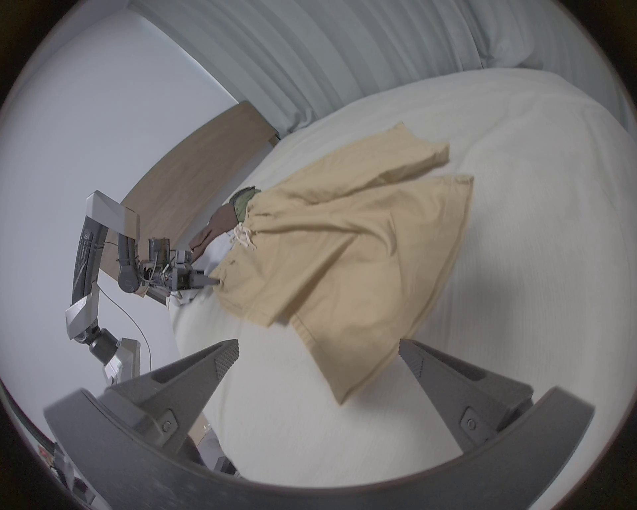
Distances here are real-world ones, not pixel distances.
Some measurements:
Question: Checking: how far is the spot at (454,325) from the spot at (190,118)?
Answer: Around 61.9 inches, point to point.

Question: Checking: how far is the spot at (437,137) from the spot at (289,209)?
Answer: Around 11.9 inches, point to point.

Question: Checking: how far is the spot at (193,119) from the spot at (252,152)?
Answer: Around 20.0 inches, point to point.

